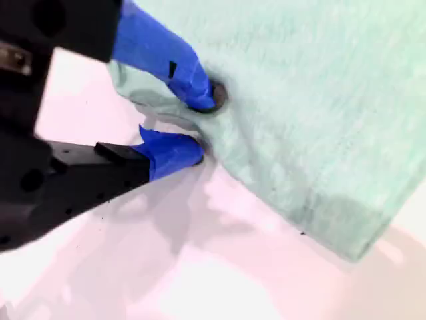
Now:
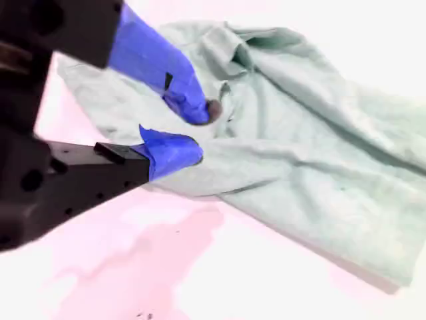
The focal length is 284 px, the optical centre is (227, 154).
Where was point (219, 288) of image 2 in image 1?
[219, 182]
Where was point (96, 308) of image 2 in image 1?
[79, 224]
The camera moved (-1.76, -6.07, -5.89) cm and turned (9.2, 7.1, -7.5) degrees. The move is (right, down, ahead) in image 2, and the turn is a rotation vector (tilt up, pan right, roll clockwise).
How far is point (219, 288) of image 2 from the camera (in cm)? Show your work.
Match in image 1: (219, 182)
Lens distortion: too large to triangulate
Depth by eye ≈ 18.4 cm
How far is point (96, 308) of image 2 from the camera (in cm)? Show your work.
Match in image 1: (79, 224)
Lens distortion: too large to triangulate
Depth by eye ≈ 20.0 cm
